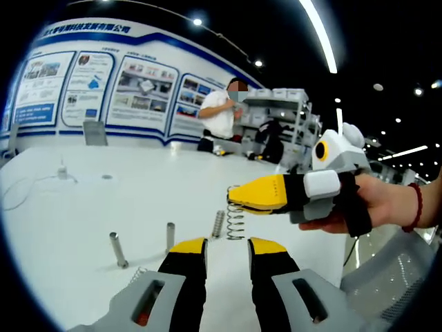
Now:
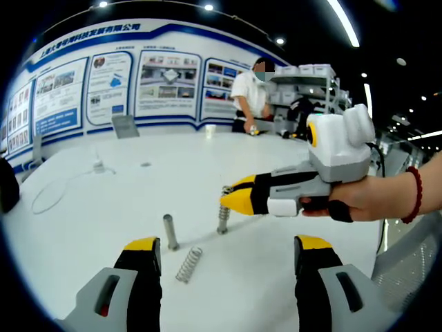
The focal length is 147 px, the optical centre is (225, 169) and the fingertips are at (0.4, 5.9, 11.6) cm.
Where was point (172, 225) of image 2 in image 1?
[118, 244]
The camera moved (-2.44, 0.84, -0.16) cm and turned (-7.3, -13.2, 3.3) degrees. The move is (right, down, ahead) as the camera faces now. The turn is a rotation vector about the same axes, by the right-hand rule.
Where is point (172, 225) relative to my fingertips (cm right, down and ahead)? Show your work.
In image 1: (118, 244)
Lens distortion: too large to triangulate
Depth by eye: about 15.9 cm
Right of the camera: about -6.3 cm
Down from the camera: about 6.7 cm
Offset = (right, down, depth) - fingertips = (-6.3, 6.7, 15.9) - (0.4, 5.9, 11.6) = (-6.7, 0.8, 4.3) cm
Is that point where the fingertips would close? no
